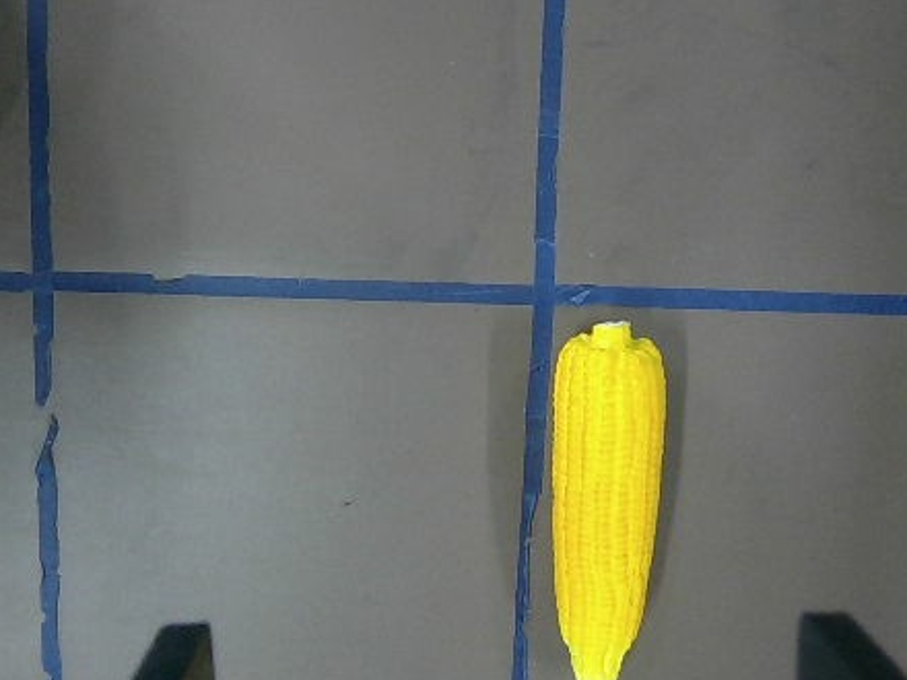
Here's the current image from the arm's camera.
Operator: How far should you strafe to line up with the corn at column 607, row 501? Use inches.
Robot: 2.6 in right.
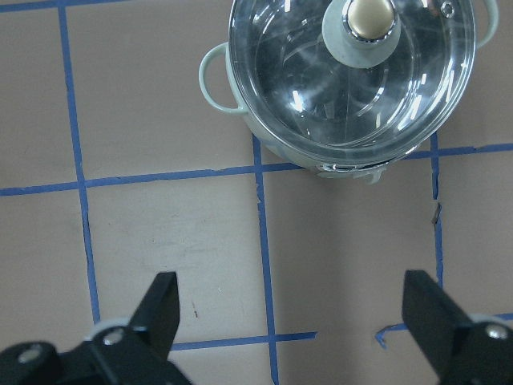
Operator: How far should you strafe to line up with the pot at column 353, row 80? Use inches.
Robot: 3.5 in right.
